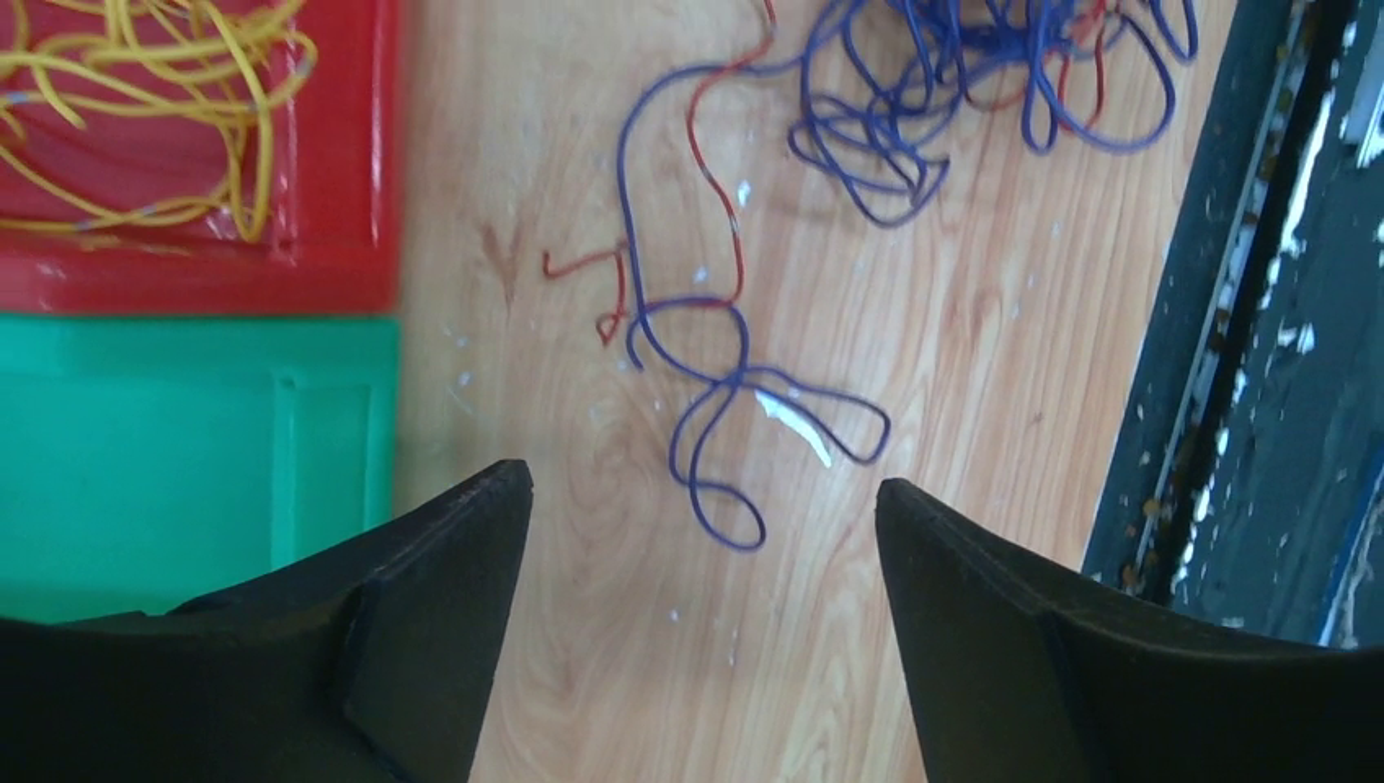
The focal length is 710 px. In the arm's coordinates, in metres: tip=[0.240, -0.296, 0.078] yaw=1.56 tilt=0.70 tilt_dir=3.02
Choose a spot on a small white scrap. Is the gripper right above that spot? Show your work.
Small white scrap: at (776, 408)
Spot straight below the gripper: (683, 420)
Offset right in the image ≈ 0.028 m
Offset up in the image ≈ 0.003 m
Image right, in the arm's axes = (cos(yaw), sin(yaw)) = (cos(1.56), sin(1.56)) = (0.011, 1.000)
Image up, in the arm's axes = (-sin(yaw), cos(yaw)) = (-1.000, 0.011)
Move = offset right × image right + offset up × image up = 0.028 × (0.011, 1.000) + 0.003 × (-1.000, 0.011) = (-0.003, 0.028) m
New position = tip + move = (0.240, -0.296) + (-0.003, 0.028) = (0.237, -0.268) m
Distance to move = √((-0.003)² + 0.028²) = 0.028 m
Lined up (within 0.02 m)? 0.028 ≥ 0.02, so no
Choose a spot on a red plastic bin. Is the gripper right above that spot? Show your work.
Red plastic bin: at (319, 268)
Spot straight below the gripper: (683, 420)
Offset right in the image ≈ -0.082 m
Offset up in the image ≈ 0.044 m
Image right, in the arm's axes = (cos(yaw), sin(yaw)) = (cos(1.56), sin(1.56)) = (0.011, 1.000)
Image up, in the arm's axes = (-sin(yaw), cos(yaw)) = (-1.000, 0.011)
Move = offset right × image right + offset up × image up = -0.082 × (0.011, 1.000) + 0.044 × (-1.000, 0.011) = (-0.045, -0.082) m
New position = tip + move = (0.240, -0.296) + (-0.045, -0.082) = (0.195, -0.378) m
Distance to move = √((-0.045)² + (-0.082)²) = 0.094 m
Lined up (within 0.02 m)? 0.094 ≥ 0.02, so no
